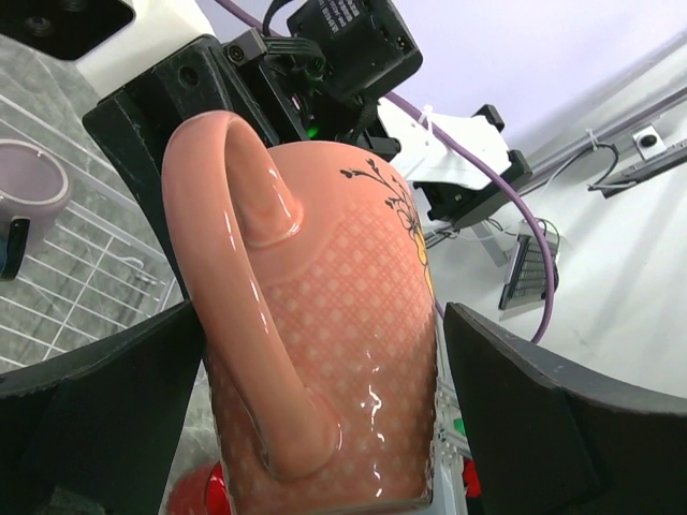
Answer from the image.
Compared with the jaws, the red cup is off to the left.
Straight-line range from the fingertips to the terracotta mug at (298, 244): 5 cm.
